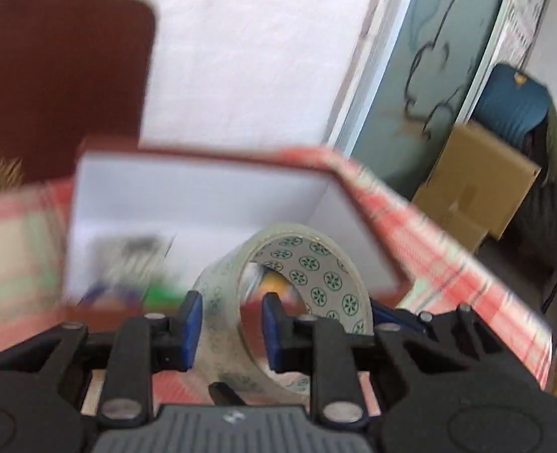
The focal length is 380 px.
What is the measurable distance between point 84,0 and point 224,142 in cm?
35.2

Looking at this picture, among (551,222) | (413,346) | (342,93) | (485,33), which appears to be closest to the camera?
(413,346)

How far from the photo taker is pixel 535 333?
47.2 cm

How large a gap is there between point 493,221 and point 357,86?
818 mm

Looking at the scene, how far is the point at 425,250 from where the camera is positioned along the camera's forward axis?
558 millimetres

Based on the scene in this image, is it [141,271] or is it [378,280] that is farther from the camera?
[378,280]

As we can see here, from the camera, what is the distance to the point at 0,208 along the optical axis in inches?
12.90

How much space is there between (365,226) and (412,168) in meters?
1.095

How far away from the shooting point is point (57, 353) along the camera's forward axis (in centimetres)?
7.2

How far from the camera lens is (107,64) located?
1.224 ft

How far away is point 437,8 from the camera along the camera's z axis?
818 millimetres

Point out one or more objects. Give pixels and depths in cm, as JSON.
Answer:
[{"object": "brown box", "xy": [220, 212], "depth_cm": 41.0}, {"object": "white wall", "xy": [241, 15], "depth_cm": 48.6}]

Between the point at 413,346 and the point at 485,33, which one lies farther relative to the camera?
the point at 485,33

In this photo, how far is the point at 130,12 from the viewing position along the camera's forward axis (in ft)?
1.159

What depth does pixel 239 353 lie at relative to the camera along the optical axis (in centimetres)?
13.0

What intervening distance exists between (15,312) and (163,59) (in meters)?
0.361

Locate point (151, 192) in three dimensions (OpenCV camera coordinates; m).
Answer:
(-0.127, -0.034, 0.358)

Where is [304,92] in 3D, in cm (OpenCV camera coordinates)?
(5.6, -25.8, 69.8)
